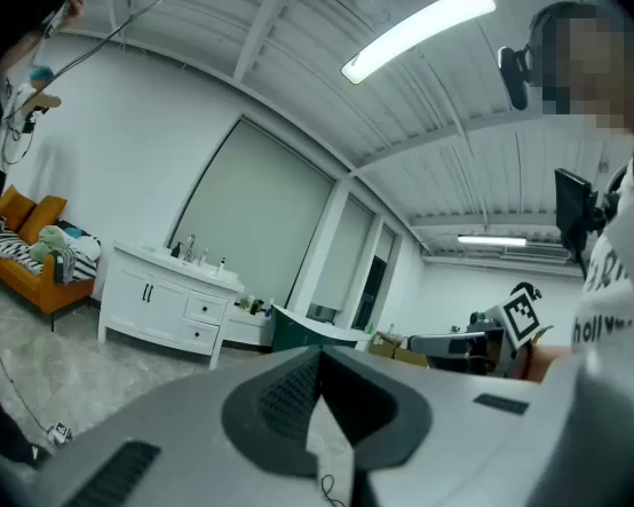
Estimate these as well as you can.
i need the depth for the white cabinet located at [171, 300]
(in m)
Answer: 1.00
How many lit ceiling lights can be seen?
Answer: There are two lit ceiling lights.
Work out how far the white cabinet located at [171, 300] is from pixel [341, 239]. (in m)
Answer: 2.28
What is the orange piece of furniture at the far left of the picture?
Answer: A sofa
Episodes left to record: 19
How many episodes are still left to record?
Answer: There are 19 episodes left to record.
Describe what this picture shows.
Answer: A wide, tilted view of a white room with a sofa, a white cabinet with bottles on top, covered windows and a person on the right, seen over a grey and black device in the foreground.
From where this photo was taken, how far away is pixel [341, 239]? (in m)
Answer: 2.69
